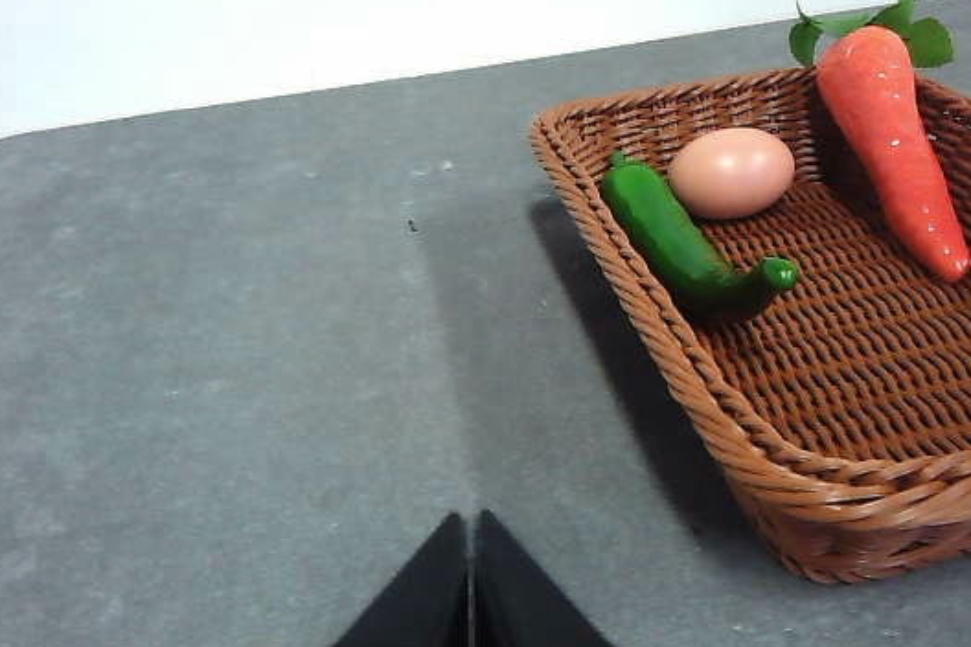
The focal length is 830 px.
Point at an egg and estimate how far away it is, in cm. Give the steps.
Position in the image: (729, 175)
Endpoints: (721, 129), (743, 216)
Size in the image = √((743 − 721)² + (216 − 129)²) = 90 px
Physical size ≈ 4.7 cm
Depth = focal length × physical size / size in the image = 830 × 4.7 / 90 = 43.3 cm
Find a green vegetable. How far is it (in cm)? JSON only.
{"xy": [685, 260], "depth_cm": 35.2}
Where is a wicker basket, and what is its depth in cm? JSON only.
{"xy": [868, 416], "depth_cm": 30.2}
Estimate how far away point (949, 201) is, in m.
0.374
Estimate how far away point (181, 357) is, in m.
0.407
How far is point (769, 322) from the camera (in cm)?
35.7
